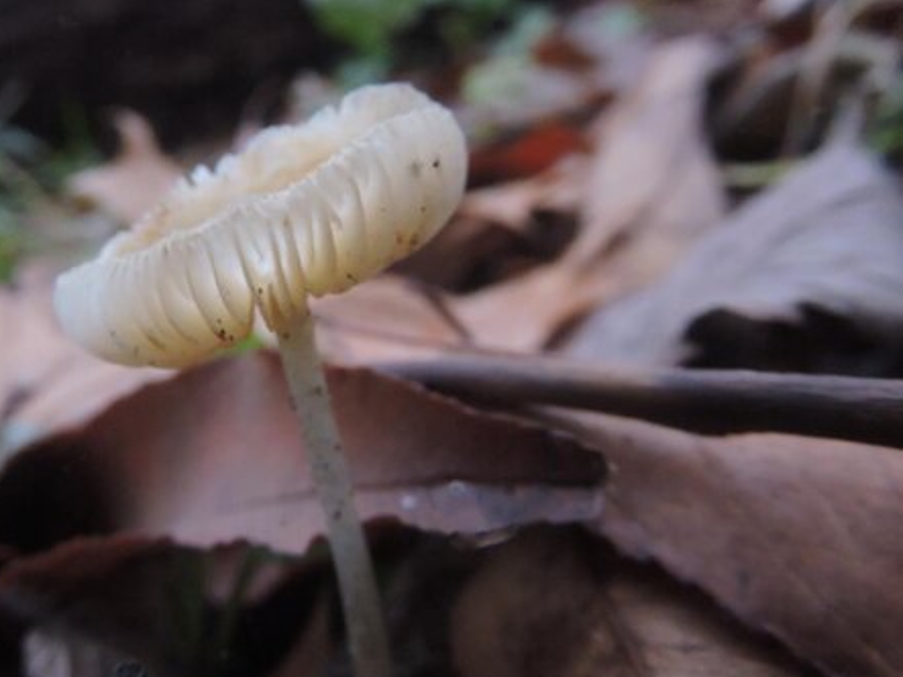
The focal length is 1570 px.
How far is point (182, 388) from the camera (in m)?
0.14
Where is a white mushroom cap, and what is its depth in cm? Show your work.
Pixel: (270, 231)
Edge pixels: (74, 337), (457, 129)
Size in the image = sqrt((457 - 74)^2 + (337 - 129)^2) = 436 px
Real size ≈ 3.1 cm
Distance = focal length * real size / size in the image = 1570 * 3.1 / 436 = 11.2 cm
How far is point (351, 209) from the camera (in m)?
0.11
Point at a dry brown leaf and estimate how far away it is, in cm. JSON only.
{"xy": [261, 463], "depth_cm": 12.8}
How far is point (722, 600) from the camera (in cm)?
10.7
